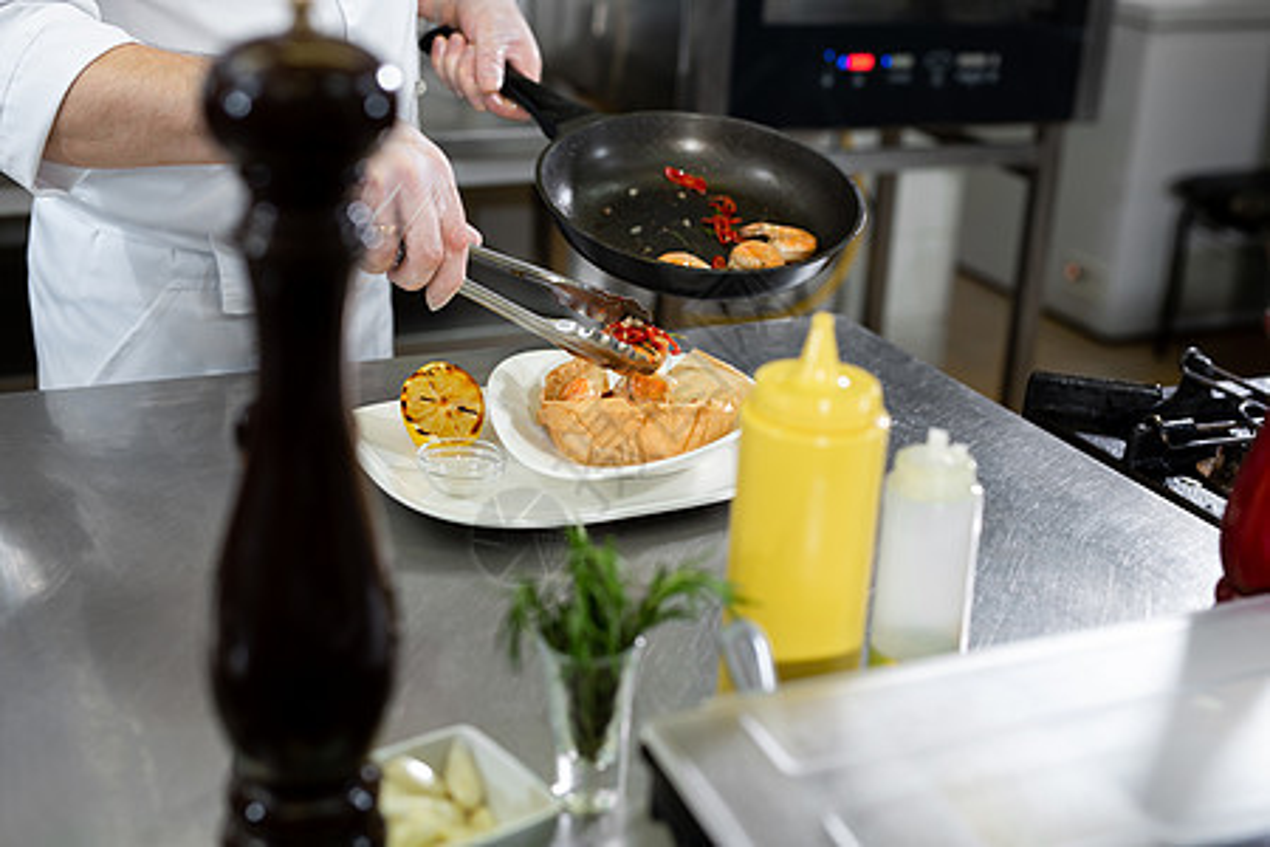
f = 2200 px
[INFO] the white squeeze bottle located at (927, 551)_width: 0.06m
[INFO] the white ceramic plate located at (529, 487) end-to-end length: 0.28m
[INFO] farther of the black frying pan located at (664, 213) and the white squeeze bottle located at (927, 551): the black frying pan
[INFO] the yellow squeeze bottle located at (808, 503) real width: 0.09m
